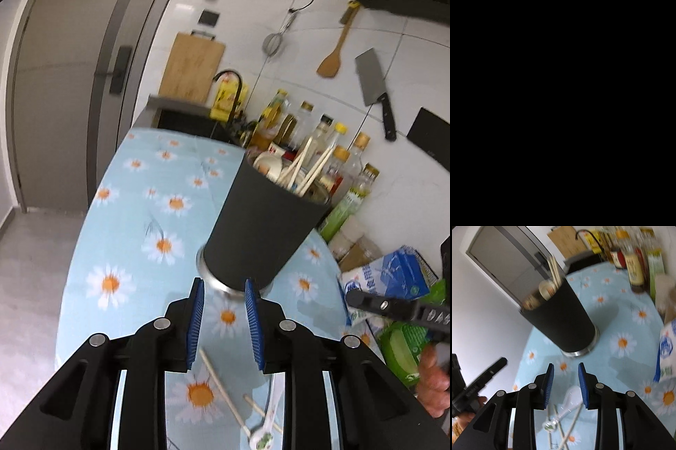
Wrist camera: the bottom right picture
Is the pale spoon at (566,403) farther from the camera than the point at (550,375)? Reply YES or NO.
YES
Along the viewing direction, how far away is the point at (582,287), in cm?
About 43.8 cm from the camera.
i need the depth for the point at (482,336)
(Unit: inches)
It's about 41.3 in away.
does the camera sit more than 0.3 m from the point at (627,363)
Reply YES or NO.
NO
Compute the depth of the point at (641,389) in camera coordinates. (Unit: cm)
Maybe 13.5 cm.
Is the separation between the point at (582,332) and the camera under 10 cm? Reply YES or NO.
NO
